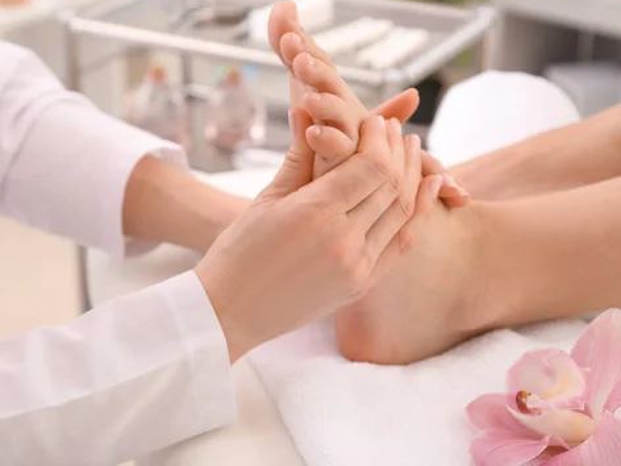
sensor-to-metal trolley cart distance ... 1.74m
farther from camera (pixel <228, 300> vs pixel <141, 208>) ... pixel <141, 208>
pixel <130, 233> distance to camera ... 1.24m
